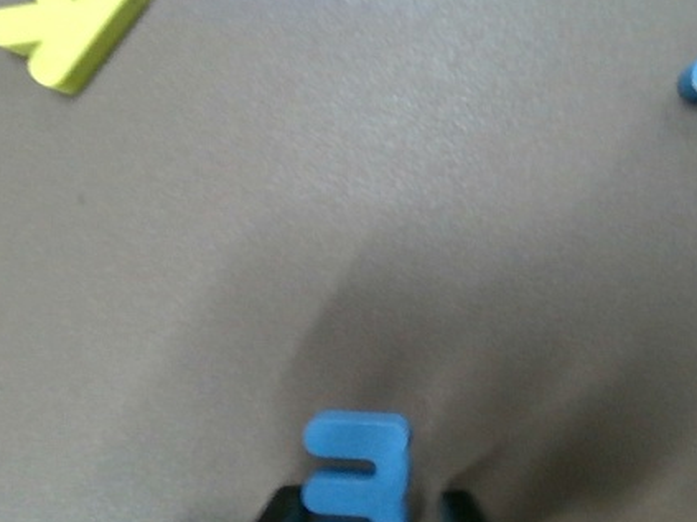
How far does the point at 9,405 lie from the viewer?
0.526ft

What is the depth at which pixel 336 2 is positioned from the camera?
0.14m

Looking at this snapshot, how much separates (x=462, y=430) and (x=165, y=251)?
0.264 ft

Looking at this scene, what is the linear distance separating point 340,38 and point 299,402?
0.274 feet

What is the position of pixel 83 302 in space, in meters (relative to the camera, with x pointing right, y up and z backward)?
(-0.062, -0.010, -0.156)

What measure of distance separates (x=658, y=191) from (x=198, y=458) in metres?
0.12

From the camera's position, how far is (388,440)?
0.14m

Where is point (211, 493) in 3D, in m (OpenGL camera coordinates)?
(-0.032, -0.056, -0.155)

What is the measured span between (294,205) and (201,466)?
0.07 metres

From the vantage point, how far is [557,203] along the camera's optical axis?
0.457ft

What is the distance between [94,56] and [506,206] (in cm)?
9.8

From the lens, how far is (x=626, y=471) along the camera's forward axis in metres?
0.14

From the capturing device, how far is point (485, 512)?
0.14 metres

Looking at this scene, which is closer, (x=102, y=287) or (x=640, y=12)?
(x=640, y=12)

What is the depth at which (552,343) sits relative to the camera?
141mm

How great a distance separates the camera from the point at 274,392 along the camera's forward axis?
15.1cm

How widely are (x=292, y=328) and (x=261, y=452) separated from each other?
0.101 ft

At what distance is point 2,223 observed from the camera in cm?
15.7

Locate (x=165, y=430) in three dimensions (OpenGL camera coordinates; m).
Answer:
(-0.043, -0.041, -0.155)
